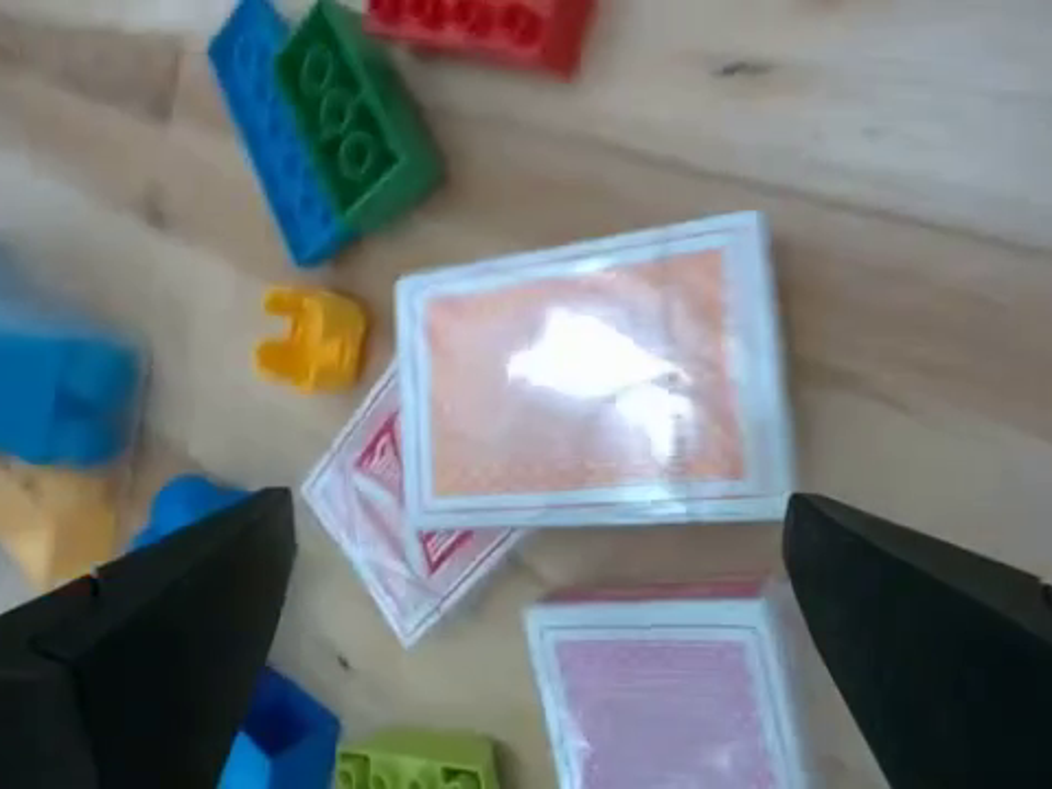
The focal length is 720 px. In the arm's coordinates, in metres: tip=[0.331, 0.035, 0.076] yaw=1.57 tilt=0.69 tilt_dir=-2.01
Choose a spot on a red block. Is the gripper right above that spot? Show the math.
Red block: at (527, 33)
Spot straight below the gripper: (677, 466)
Error right in the image: about -0.048 m
Error up in the image: about 0.105 m
Image right, in the arm's axes = (cos(yaw), sin(yaw)) = (cos(1.57), sin(1.57)) = (0.001, 1.000)
Image up, in the arm's axes = (-sin(yaw), cos(yaw)) = (-1.000, 0.001)
Move = error right * image right + error up * image up = -0.048 * (0.001, 1.000) + 0.105 * (-1.000, 0.001) = (-0.105, -0.048) m
Goal = tip + move = (0.331, 0.035) + (-0.105, -0.048) = (0.226, -0.013) m
Distance to move = sqrt((-0.105)^2 + (-0.048)^2) = 0.115 m
Lined up (within 0.02 m)? 0.115 >= 0.02, so no
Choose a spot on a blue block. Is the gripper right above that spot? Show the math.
Blue block: at (253, 33)
Spot straight below the gripper: (677, 466)
Error right in the image: about -0.164 m
Error up in the image: about 0.134 m
Image right, in the arm's axes = (cos(yaw), sin(yaw)) = (cos(1.57), sin(1.57)) = (0.001, 1.000)
Image up, in the arm's axes = (-sin(yaw), cos(yaw)) = (-1.000, 0.001)
Move = error right * image right + error up * image up = -0.164 * (0.001, 1.000) + 0.134 * (-1.000, 0.001) = (-0.134, -0.164) m
Goal = tip + move = (0.331, 0.035) + (-0.134, -0.164) = (0.197, -0.129) m
Distance to move = sqrt((-0.134)^2 + (-0.164)^2) = 0.212 m
Lined up (within 0.02 m)? 0.212 >= 0.02, so no
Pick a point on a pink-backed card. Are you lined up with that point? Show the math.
Pink-backed card: at (658, 656)
Spot straight below the gripper: (677, 466)
Error right in the image: about -0.009 m
Error up in the image: about -0.050 m
Image right, in the arm's axes = (cos(yaw), sin(yaw)) = (cos(1.57), sin(1.57)) = (0.001, 1.000)
Image up, in the arm's axes = (-sin(yaw), cos(yaw)) = (-1.000, 0.001)
Move = error right * image right + error up * image up = -0.009 * (0.001, 1.000) + (-0.050) * (-1.000, 0.001) = (0.050, -0.009) m
Goal = tip + move = (0.331, 0.035) + (0.050, -0.009) = (0.381, 0.026) m
Distance to move = sqrt(0.050^2 + (-0.009)^2) = 0.051 m
Lined up (within 0.02 m)? 0.051 >= 0.02, so no
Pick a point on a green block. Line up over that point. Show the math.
Green block: at (367, 134)
Spot straight below the gripper: (677, 466)
Error right in the image: about -0.101 m
Error up in the image: about 0.087 m
Image right, in the arm's axes = (cos(yaw), sin(yaw)) = (cos(1.57), sin(1.57)) = (0.001, 1.000)
Image up, in the arm's axes = (-sin(yaw), cos(yaw)) = (-1.000, 0.001)
Move = error right * image right + error up * image up = -0.101 * (0.001, 1.000) + 0.087 * (-1.000, 0.001) = (-0.087, -0.101) m
Goal = tip + move = (0.331, 0.035) + (-0.087, -0.101) = (0.244, -0.066) m
Distance to move = sqrt((-0.087)^2 + (-0.101)^2) = 0.133 m
Already lined up (within 0.02 m)? 0.133 >= 0.02, so no
